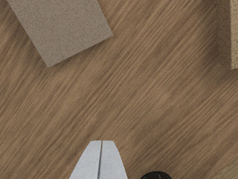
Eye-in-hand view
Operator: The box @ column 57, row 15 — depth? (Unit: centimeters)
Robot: Close to 27.3cm.
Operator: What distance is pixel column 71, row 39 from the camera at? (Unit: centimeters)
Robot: 28.4cm.
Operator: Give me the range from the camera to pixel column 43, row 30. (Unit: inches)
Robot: It's 10.9in away.
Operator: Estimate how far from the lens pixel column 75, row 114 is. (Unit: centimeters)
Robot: Looks like 35.4cm.
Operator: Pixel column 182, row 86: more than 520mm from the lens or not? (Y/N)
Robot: N
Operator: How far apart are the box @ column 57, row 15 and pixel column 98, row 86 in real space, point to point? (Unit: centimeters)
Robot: Just about 11.8cm.
